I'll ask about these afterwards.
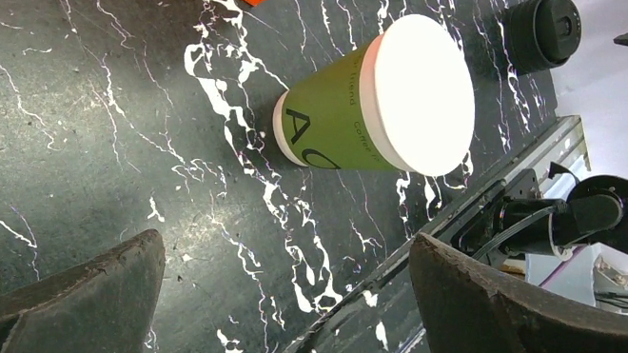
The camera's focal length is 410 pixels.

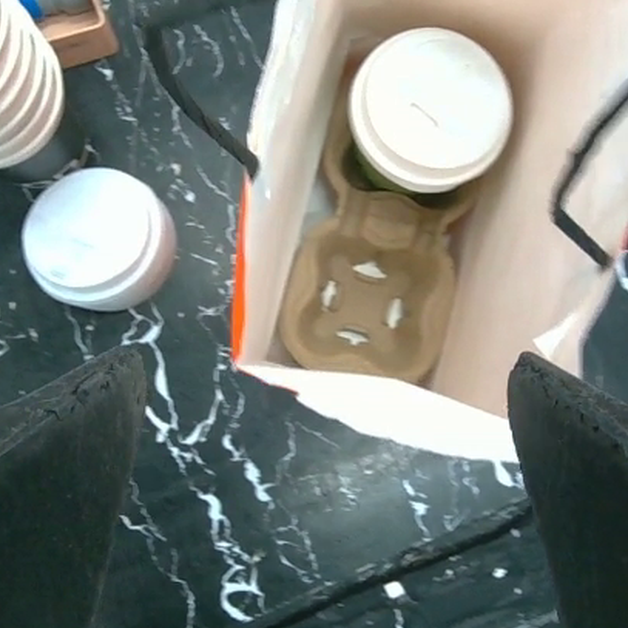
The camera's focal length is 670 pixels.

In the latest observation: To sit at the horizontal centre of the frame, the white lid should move left.
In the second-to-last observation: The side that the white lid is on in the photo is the right.
